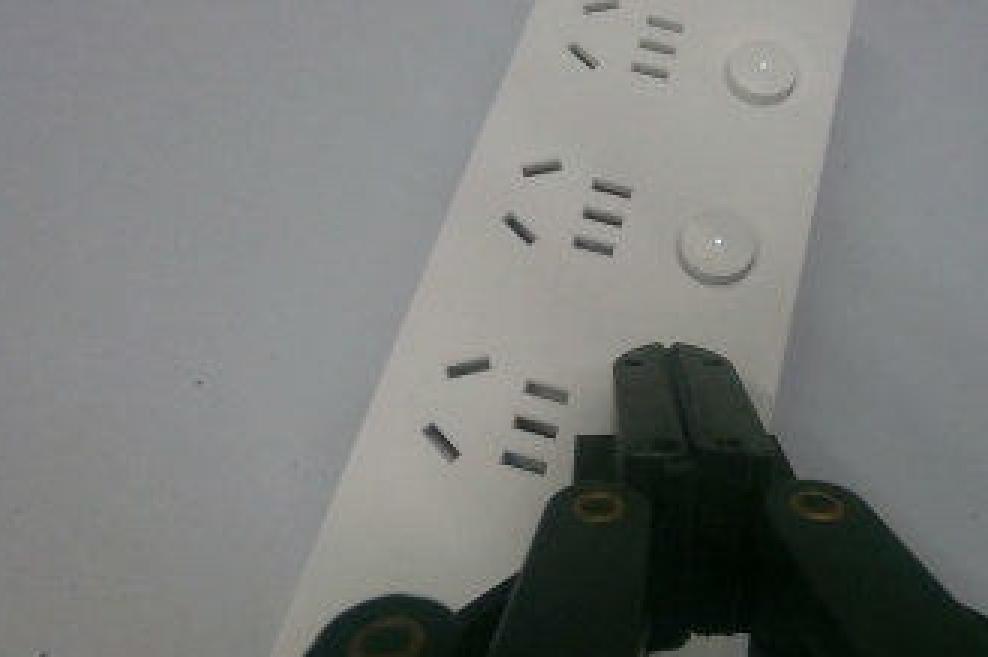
the round button at (716, 235) width (real) (m):
0.012
sensor-to-round button at (716, 235) distance (m):
0.104
